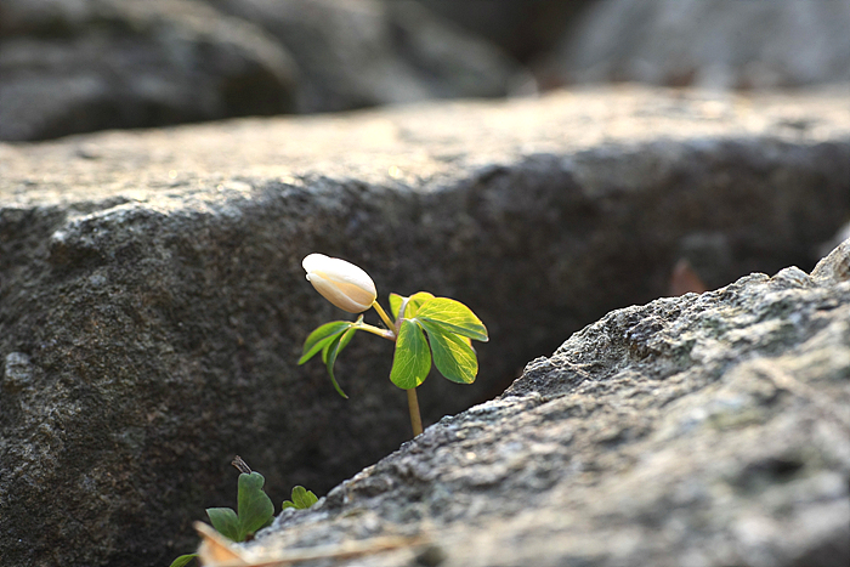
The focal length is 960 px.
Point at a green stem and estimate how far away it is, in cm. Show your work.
Position in the image: (413, 390)
Edges: (377, 300), (420, 434)
Size in the image = √((420 − 377)² + (434 − 300)²) = 141 px
Physical size ≈ 3.0 cm
Depth = focal length × physical size ÷ size in the image = 960 × 3.0 ÷ 141 = 20.4 cm
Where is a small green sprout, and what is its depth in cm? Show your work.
Position in the image: (403, 329)
Edges: (304, 268), (476, 366)
Size in the image = √((476 − 304)² + (366 − 268)²) = 198 px
Physical size ≈ 4.0 cm
Depth = focal length × physical size ÷ size in the image = 960 × 4.0 ÷ 198 = 19.4 cm
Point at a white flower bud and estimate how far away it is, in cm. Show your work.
Position in the image: (340, 282)
Edges: (304, 259), (372, 302)
Size in the image = √((372 − 304)² + (302 − 259)²) = 80 px
Physical size ≈ 1.6 cm
Depth = focal length × physical size ÷ size in the image = 960 × 1.6 ÷ 80 = 19.2 cm
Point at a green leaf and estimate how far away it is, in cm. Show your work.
Position in the image: (453, 318)
Edges: (423, 305), (488, 339)
Size in the image = √((488 − 423)² + (339 − 305)²) = 73 px
Physical size ≈ 1.5 cm
Depth = focal length × physical size ÷ size in the image = 960 × 1.5 ÷ 73 = 19.7 cm
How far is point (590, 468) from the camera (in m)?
0.147
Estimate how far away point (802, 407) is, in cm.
13.9
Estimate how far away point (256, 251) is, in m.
0.215
